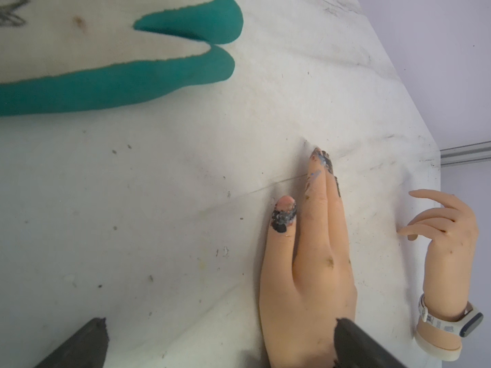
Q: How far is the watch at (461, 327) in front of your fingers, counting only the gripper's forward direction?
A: 12.5 cm
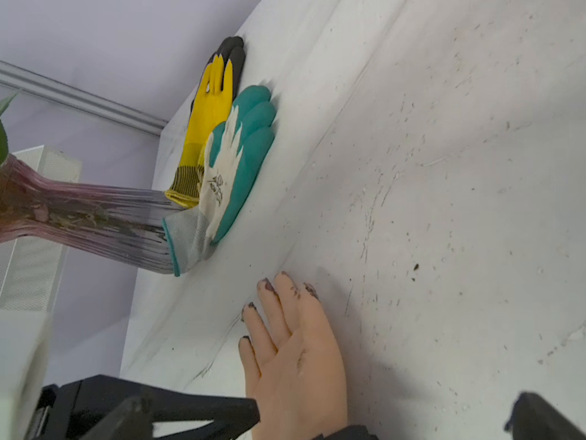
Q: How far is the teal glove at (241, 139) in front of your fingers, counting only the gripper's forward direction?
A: 32.1 cm
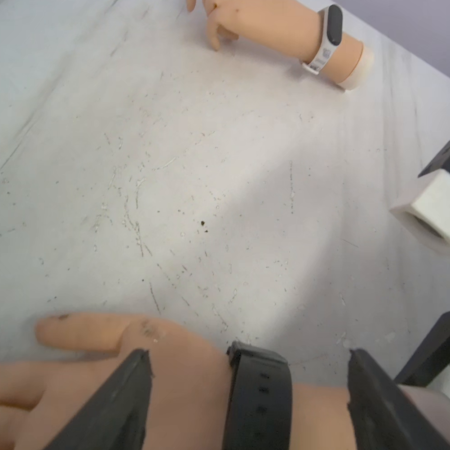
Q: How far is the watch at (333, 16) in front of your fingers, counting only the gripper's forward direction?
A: 28.8 cm
